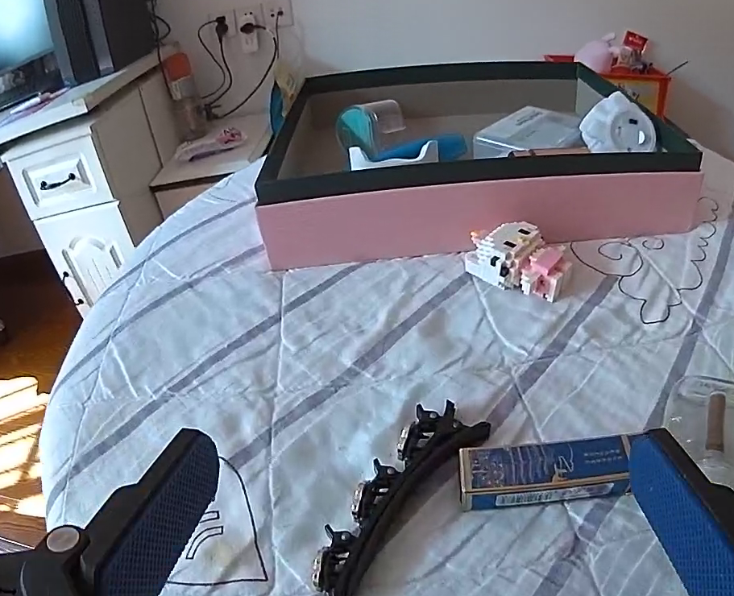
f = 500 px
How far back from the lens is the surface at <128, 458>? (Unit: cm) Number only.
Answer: 20.3
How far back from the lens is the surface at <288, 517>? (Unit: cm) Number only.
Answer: 17.4
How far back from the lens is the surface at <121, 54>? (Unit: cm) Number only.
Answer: 105.8
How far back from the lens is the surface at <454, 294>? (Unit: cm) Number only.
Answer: 26.7
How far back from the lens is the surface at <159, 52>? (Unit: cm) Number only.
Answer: 122.0
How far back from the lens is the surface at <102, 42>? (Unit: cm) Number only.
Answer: 99.1
